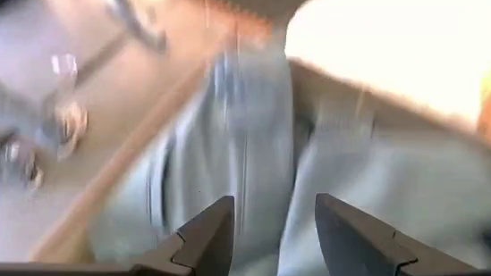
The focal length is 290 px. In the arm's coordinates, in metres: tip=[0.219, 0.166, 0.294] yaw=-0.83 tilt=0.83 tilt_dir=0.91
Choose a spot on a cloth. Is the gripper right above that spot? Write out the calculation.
Cloth: pixel (419, 180)
Going straight down, the gripper lands at: (286, 248)
Error right in the image ≈ 0.094 m
Error up in the image ≈ 0.043 m
Image right, in the arm's axes = (cos(yaw), sin(yaw)) = (cos(-0.83), sin(-0.83)) = (0.675, -0.738)
Image up, in the arm's axes = (-sin(yaw), cos(yaw)) = (0.738, 0.675)
Move = error right × image right + error up × image up = 0.094 × (0.675, -0.738) + 0.043 × (0.738, 0.675) = (0.095, -0.040) m
Goal = tip + move = (0.219, 0.166) + (0.095, -0.040) = (0.314, 0.126) m
Distance to move = √(0.095² + (-0.040)²) = 0.103 m
Lined up (within 0.02 m)? 0.103 ≥ 0.02, so no
